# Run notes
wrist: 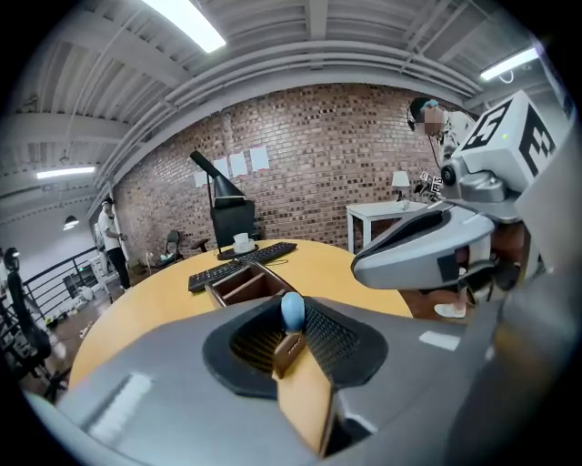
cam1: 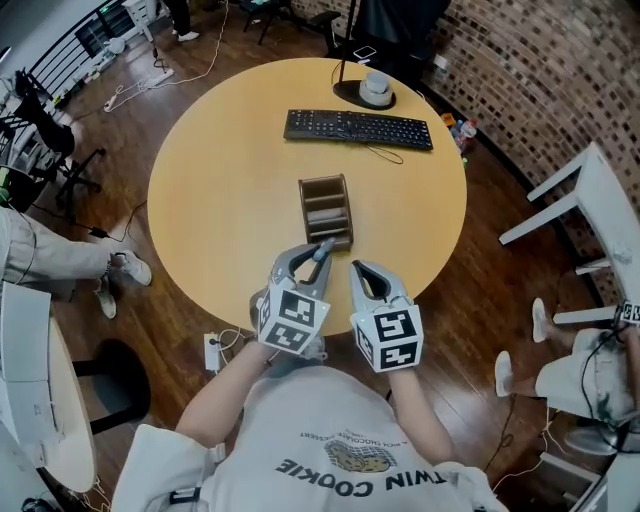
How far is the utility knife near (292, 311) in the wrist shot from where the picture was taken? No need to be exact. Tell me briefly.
Approximately 4 inches.

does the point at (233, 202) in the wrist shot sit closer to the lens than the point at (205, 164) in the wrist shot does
no

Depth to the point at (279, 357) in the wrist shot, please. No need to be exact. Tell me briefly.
Around 6 inches.

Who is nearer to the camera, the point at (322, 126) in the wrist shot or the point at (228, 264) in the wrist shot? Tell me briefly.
The point at (228, 264) in the wrist shot, I think.

